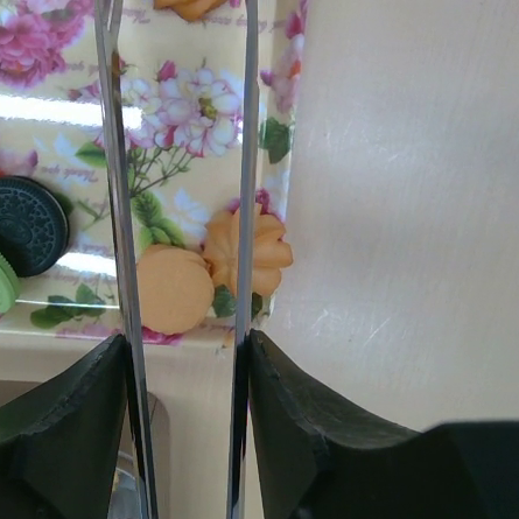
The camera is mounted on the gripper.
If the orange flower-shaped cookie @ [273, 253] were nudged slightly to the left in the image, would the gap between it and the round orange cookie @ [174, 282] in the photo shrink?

yes

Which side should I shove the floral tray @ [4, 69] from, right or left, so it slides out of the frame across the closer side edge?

right

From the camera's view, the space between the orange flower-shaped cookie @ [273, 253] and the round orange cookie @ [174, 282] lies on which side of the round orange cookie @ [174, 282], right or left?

right

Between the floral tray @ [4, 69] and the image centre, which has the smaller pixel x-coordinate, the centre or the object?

the object

